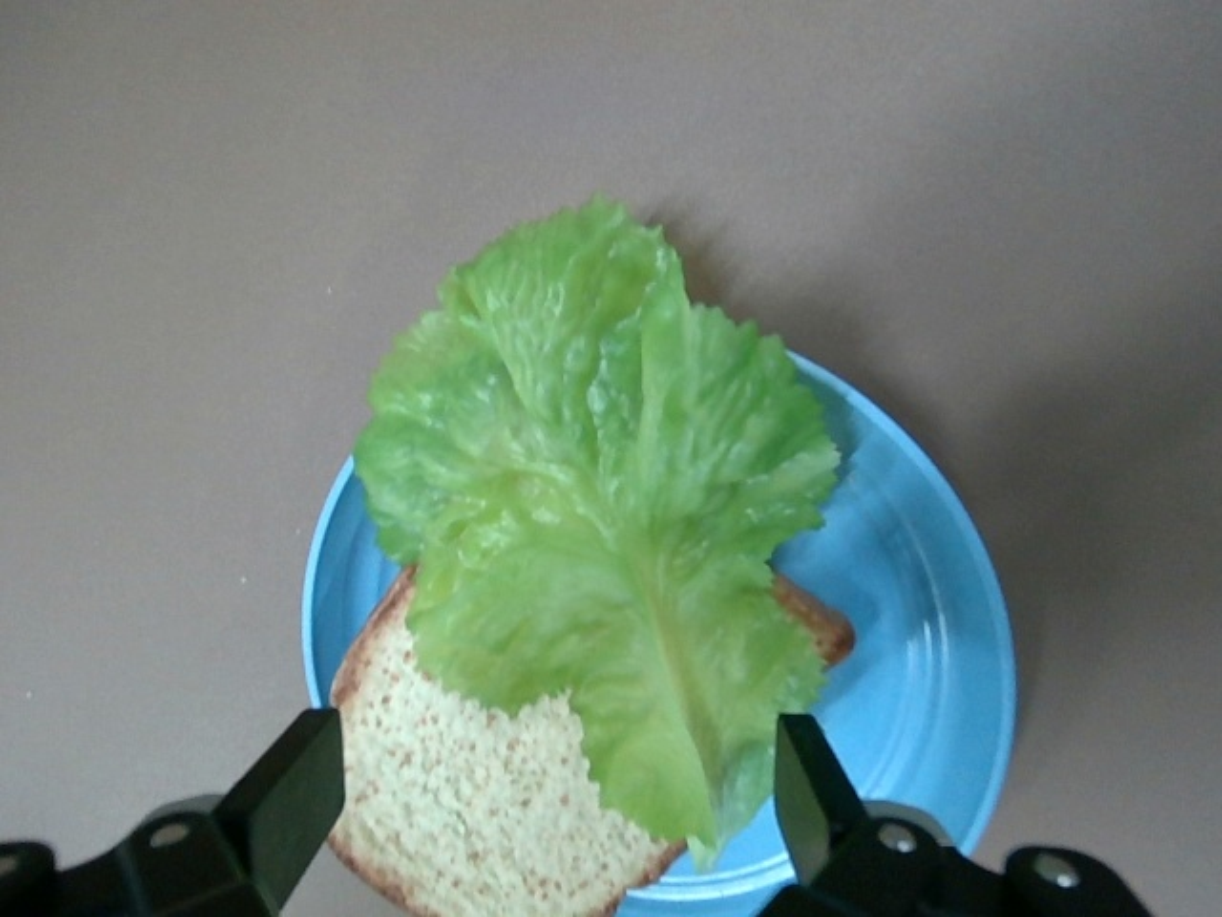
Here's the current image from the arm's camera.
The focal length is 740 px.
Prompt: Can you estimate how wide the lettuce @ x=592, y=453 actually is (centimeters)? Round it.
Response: 12 centimetres

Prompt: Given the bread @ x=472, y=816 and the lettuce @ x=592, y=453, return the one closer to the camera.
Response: the lettuce

